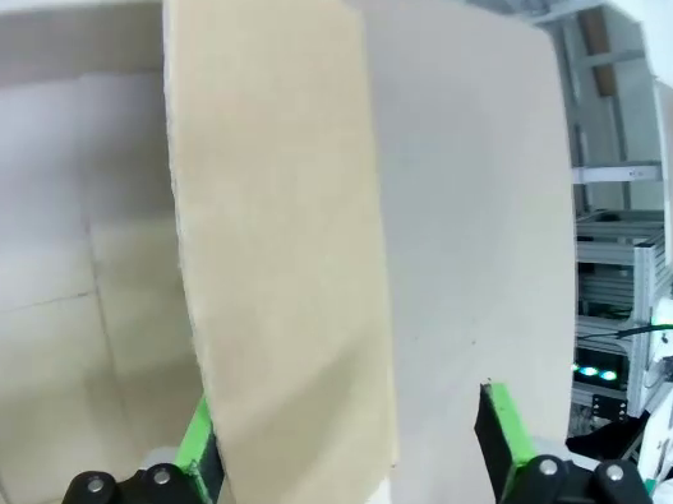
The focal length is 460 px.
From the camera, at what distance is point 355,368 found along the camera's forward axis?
0.200 m

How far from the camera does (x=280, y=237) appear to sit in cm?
15.7

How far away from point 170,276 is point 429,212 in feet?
0.725

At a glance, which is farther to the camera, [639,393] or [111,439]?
[639,393]

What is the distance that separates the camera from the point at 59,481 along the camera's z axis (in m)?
0.221

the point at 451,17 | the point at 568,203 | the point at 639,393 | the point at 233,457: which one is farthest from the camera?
the point at 639,393

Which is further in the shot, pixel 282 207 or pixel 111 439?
pixel 111 439

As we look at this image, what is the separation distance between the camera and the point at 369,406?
0.210 m

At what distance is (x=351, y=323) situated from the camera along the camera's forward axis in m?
0.198

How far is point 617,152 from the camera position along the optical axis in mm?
2379

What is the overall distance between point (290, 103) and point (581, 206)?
229.8 centimetres

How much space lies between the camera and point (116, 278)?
0.243m

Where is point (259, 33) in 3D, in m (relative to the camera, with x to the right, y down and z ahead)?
(-0.026, -0.075, 0.145)

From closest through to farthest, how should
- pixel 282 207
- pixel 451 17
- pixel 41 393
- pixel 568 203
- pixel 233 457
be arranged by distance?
pixel 233 457
pixel 282 207
pixel 41 393
pixel 451 17
pixel 568 203

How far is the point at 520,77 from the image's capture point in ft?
1.497

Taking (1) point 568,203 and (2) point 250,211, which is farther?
(1) point 568,203

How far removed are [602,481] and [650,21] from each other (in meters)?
1.460

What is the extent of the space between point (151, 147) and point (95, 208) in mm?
48

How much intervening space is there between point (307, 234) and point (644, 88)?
2.783m

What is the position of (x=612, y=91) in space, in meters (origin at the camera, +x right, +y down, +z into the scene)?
(1.596, -0.947, 2.248)

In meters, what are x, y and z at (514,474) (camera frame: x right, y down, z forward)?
(0.043, 0.053, 0.096)

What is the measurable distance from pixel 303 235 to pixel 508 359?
1.259 feet

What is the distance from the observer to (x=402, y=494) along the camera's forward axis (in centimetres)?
39.4
